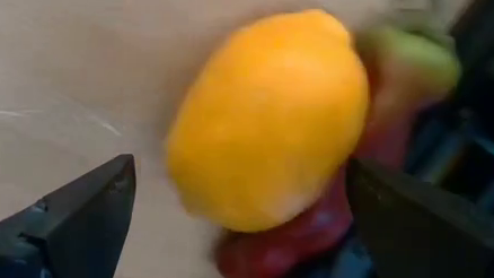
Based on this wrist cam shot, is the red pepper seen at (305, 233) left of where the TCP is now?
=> no
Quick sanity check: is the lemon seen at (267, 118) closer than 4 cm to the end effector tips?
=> yes
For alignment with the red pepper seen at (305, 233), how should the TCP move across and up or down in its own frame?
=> right: 2.0 cm; down: 2.8 cm
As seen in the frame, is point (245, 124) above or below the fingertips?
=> above
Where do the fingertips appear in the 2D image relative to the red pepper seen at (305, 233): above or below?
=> above
